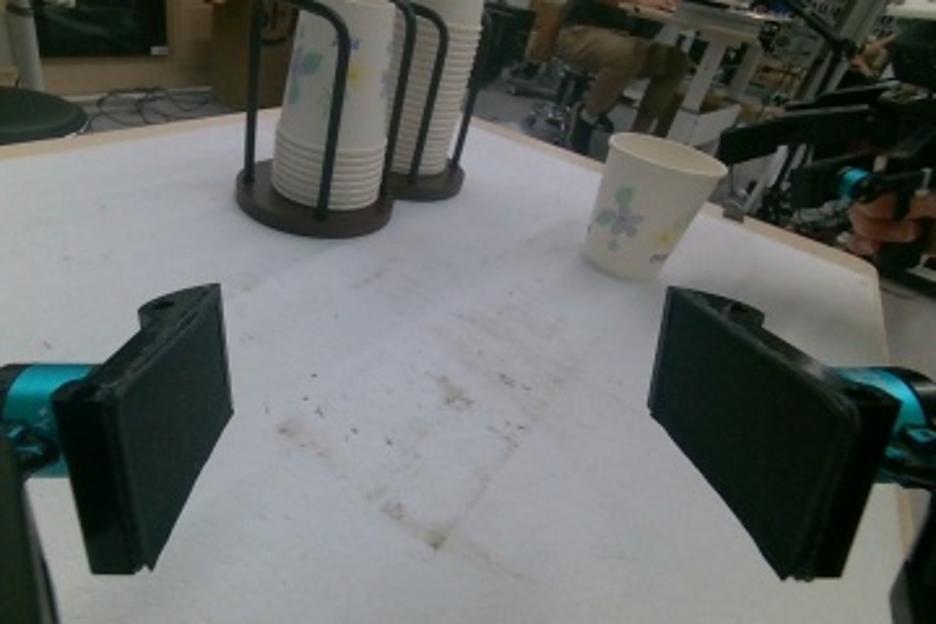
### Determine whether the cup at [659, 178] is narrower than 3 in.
Yes

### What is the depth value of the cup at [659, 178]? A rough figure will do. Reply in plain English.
The distance from the camera to the cup at [659, 178] comes out to 13 in.

